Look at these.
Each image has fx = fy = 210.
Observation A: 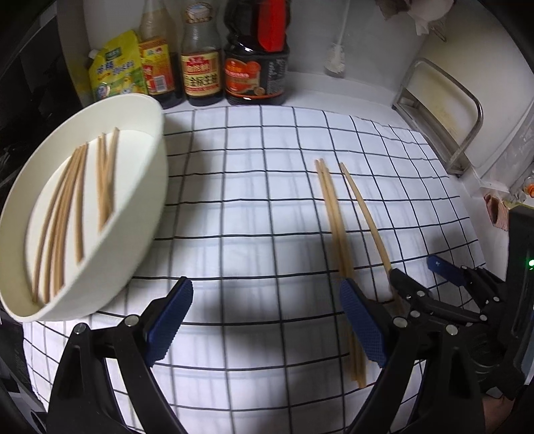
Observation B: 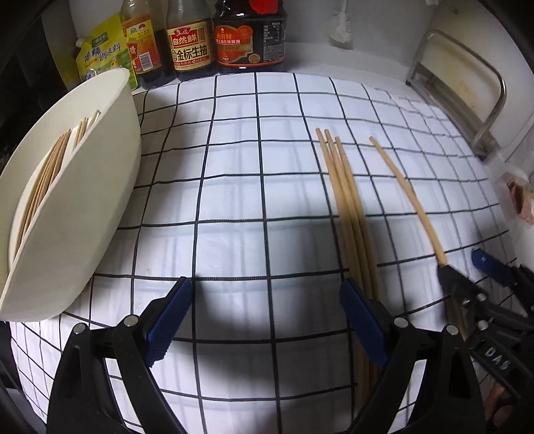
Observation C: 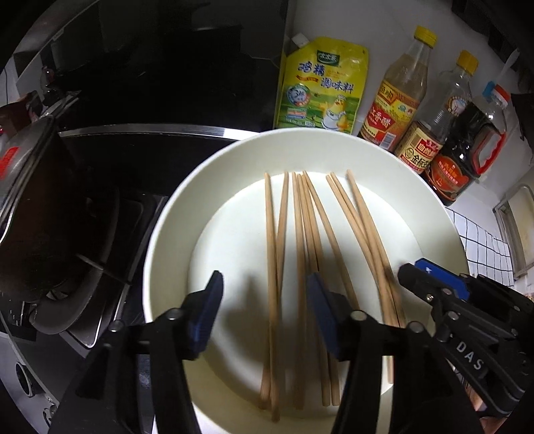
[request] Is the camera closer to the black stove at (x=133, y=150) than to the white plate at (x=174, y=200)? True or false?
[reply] False.
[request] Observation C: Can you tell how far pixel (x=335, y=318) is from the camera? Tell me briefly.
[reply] Maybe 7.3 cm.
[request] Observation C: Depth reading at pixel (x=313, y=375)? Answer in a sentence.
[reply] Pixel (x=313, y=375) sits about 13.2 cm away.
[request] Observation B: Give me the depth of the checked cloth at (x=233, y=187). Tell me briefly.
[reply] Estimated at 14.9 cm.
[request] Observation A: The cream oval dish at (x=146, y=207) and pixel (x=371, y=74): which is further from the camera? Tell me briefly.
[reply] Farther: pixel (x=371, y=74)
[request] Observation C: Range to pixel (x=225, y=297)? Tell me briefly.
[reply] Close to 16.2 cm.
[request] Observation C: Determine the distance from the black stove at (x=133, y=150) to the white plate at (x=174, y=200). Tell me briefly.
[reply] roughly 24.0 cm
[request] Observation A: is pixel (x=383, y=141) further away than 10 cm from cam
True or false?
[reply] True.
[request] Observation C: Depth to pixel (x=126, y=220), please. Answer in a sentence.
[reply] The depth is 20.8 cm.
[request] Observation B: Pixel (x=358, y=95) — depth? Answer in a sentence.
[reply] The camera is 19.7 cm from pixel (x=358, y=95).
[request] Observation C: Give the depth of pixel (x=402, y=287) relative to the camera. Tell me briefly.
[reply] About 17.4 cm.
